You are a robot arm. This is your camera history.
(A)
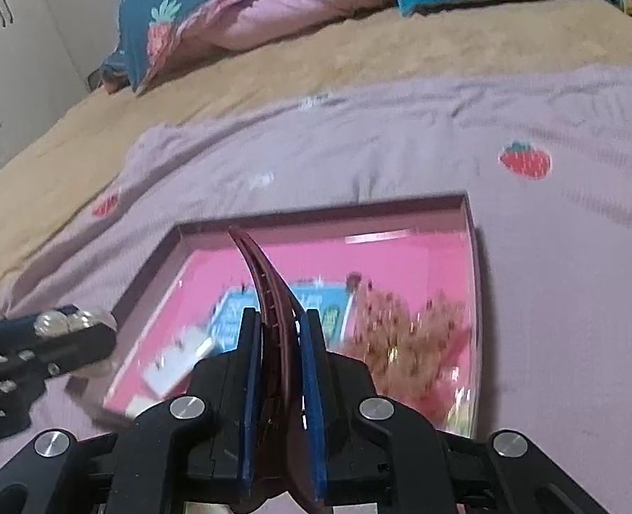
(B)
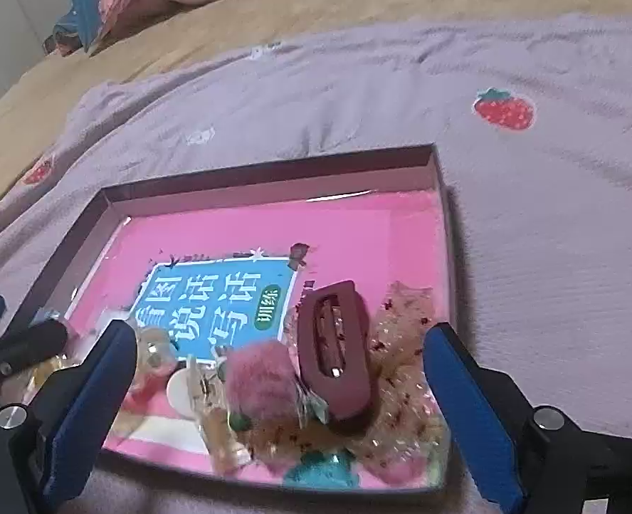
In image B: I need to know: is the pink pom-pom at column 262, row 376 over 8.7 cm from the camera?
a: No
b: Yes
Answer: b
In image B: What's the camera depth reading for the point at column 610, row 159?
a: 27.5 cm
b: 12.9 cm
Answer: a
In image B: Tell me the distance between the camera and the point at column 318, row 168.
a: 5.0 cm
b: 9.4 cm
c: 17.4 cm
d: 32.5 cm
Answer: d
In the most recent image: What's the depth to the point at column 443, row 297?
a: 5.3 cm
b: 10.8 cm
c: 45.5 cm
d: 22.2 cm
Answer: d
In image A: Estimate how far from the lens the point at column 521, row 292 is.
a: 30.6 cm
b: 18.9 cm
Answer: a
